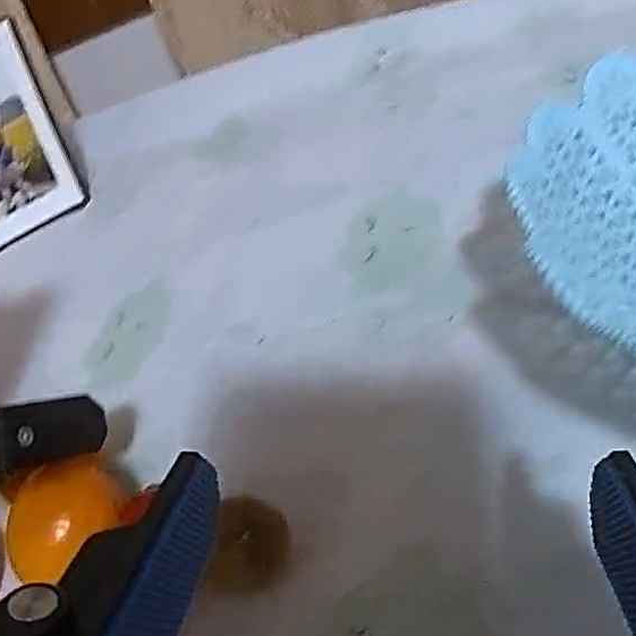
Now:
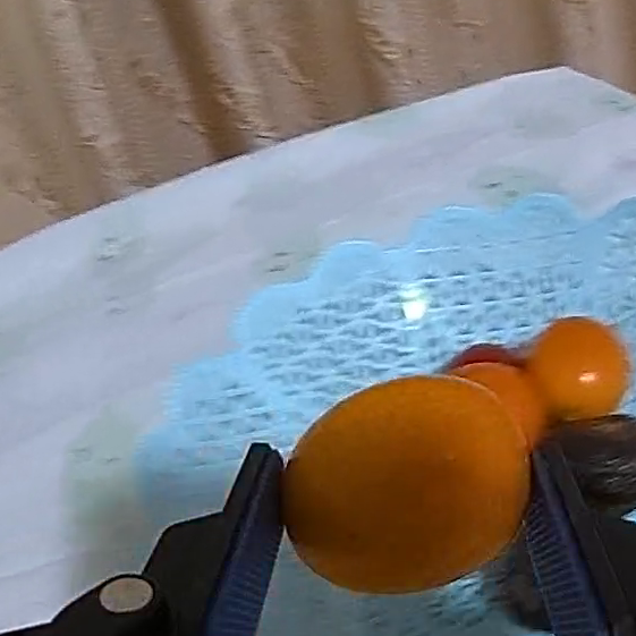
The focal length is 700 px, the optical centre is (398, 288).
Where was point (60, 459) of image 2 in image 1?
[340, 229]
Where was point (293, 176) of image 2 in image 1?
[569, 11]
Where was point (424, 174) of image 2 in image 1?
out of view
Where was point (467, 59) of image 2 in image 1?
out of view
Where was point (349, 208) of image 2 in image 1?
[634, 40]
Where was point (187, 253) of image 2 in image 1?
[465, 66]
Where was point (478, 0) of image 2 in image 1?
out of view
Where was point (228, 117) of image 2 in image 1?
out of view
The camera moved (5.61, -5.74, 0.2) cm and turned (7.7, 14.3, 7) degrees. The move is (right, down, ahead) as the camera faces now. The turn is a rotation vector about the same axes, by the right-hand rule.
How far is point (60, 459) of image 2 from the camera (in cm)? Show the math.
In image 1: (340, 229)
Lens distortion: too large to triangulate
Depth: about 29.4 cm
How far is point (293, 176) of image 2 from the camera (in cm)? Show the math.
In image 1: (569, 11)
Lens distortion: too large to triangulate
Depth: about 48.6 cm
